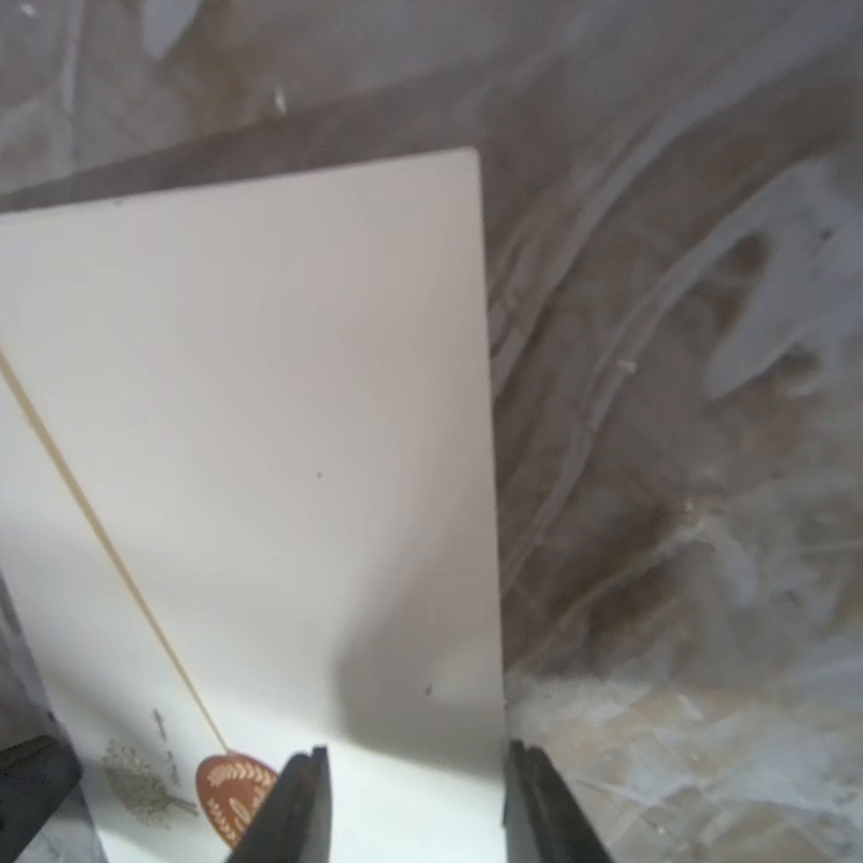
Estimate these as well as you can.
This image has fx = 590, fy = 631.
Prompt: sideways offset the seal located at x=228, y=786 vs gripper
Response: 4.2 cm to the left

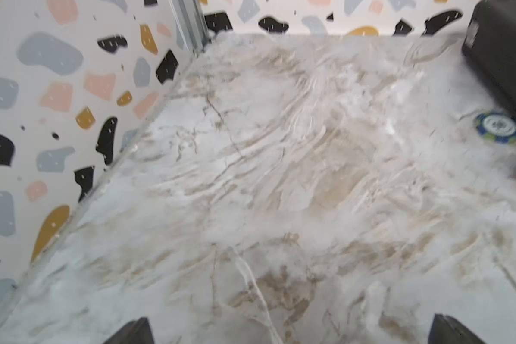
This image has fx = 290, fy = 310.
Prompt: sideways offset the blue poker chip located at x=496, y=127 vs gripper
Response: 19.0 cm to the right

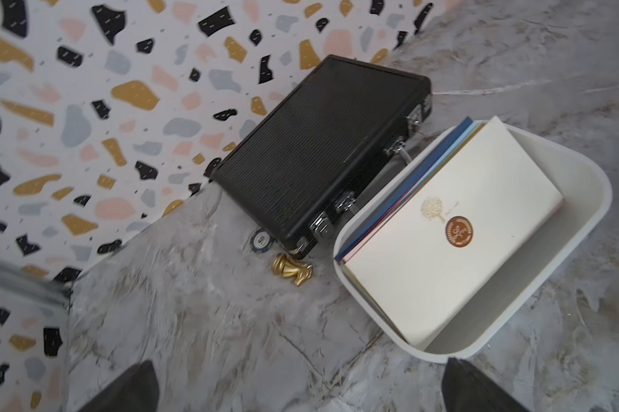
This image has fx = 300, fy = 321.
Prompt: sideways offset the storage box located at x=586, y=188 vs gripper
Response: 26.4 cm to the right

